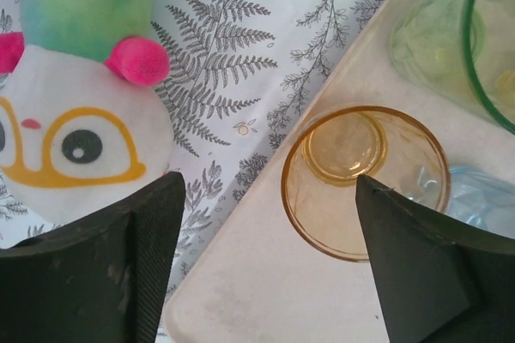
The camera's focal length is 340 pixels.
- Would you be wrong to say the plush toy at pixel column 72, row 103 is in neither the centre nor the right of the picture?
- No.
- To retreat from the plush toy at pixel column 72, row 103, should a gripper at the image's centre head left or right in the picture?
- Right.
